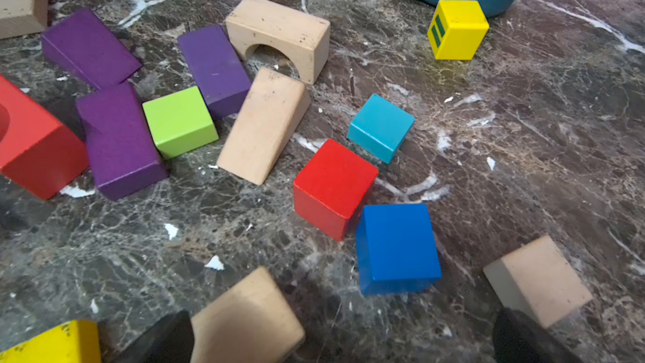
- tool tip to the blue block at (x=380, y=127), in tool frame
- About 23 mm right, 20 mm up and 105 mm forward.
- tool tip to the green cube, in tool frame
- About 87 mm left, 26 mm up and 96 mm forward.
